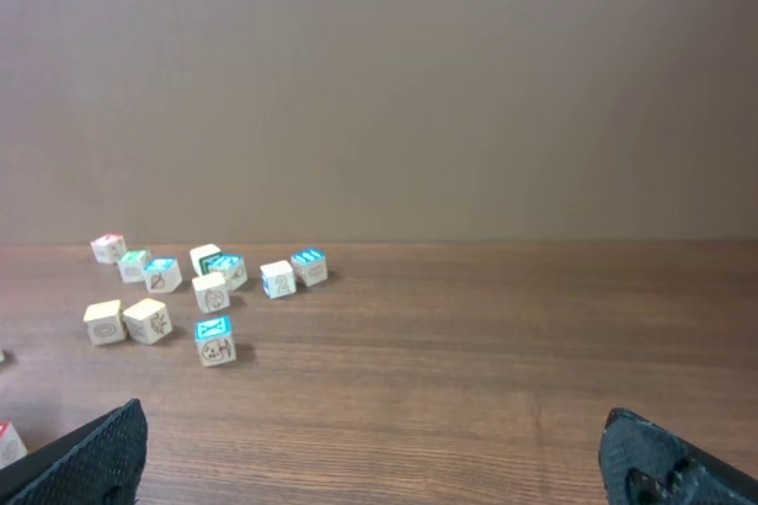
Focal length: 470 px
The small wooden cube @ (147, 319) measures forty-two millimetres across.
